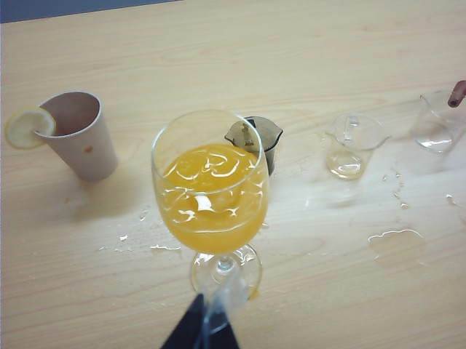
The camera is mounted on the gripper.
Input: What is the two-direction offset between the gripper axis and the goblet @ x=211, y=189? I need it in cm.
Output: Left 1.0 centimetres, down 3.3 centimetres
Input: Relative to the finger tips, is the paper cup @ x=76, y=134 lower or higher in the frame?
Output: Higher
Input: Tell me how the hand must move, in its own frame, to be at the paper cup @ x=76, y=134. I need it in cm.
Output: Left 16.4 centimetres, down 5.2 centimetres, forward 25.8 centimetres
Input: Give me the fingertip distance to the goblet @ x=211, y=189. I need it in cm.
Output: 12.4 centimetres
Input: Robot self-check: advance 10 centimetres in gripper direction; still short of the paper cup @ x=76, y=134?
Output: Yes
